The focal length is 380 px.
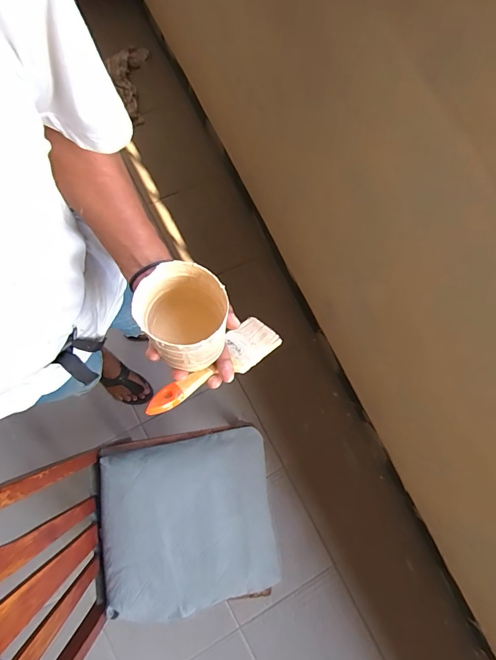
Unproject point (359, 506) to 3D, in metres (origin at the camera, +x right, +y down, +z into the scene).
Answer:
(0.428, 0.679, 1.415)

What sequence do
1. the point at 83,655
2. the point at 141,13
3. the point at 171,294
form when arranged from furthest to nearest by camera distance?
1. the point at 141,13
2. the point at 83,655
3. the point at 171,294

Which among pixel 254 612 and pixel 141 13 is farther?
pixel 141 13

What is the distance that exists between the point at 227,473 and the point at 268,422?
528 mm

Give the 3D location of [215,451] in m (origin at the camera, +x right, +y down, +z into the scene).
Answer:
(-0.082, 0.314, 0.964)

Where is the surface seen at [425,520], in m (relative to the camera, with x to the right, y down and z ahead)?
(0.662, 0.710, 1.367)

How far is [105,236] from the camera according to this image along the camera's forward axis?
0.460 metres

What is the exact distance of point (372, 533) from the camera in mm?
1400

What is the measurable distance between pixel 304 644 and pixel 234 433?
1.038 metres

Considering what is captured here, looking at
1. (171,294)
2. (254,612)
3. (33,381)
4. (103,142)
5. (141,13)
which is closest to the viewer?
(103,142)

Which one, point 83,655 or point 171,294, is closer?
point 171,294

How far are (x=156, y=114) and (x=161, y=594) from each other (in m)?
1.714

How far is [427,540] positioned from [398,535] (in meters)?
0.122

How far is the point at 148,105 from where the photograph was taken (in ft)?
5.312

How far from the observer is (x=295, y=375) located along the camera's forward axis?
59.91 inches

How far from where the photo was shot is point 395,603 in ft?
4.468

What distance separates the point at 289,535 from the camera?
4.619 ft

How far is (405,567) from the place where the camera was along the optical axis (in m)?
1.382

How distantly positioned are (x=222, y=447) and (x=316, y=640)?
3.338 feet

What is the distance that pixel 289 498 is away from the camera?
4.693ft

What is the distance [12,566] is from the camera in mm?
549

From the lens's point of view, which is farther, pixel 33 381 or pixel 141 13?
pixel 141 13

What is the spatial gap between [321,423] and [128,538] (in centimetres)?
83.4
